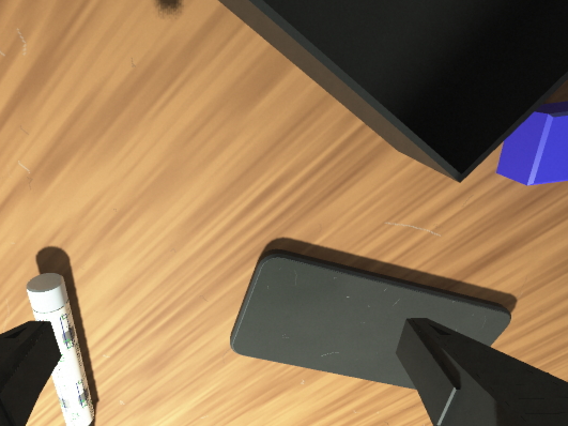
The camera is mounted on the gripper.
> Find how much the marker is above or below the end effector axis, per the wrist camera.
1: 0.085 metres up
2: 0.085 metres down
2
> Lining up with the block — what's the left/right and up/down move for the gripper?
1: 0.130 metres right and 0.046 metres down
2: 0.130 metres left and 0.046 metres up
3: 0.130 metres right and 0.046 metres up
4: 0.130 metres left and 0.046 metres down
3
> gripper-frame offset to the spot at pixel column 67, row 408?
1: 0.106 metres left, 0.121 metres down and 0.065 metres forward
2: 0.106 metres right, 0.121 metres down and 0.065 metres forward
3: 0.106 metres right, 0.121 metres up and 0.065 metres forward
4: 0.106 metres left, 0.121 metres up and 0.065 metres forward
1
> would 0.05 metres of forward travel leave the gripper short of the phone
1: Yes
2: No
1
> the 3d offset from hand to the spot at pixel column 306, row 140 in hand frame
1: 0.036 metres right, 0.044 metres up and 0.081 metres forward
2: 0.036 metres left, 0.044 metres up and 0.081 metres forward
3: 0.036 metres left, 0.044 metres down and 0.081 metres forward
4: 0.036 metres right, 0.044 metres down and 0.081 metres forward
1
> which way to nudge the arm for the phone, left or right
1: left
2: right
2
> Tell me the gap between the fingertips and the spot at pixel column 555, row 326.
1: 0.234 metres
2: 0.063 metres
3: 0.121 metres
1
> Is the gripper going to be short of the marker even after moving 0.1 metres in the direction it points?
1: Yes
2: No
2
